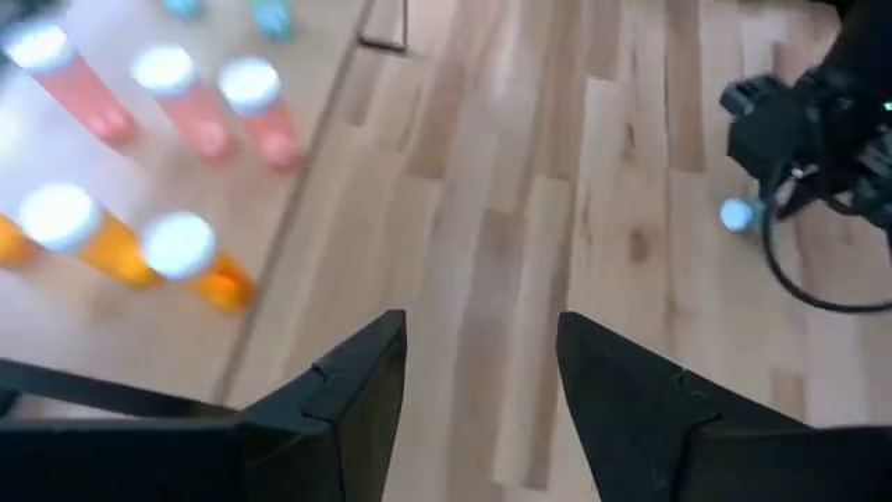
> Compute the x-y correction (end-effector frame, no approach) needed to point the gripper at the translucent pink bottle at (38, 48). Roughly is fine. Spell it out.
left by twenty-one centimetres, then up by seven centimetres
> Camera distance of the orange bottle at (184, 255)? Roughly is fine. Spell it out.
eighteen centimetres
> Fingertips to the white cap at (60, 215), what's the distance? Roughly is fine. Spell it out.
nineteen centimetres
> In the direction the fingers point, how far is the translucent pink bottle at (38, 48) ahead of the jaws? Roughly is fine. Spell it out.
fourteen centimetres
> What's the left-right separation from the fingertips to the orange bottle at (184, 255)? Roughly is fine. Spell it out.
left by twelve centimetres
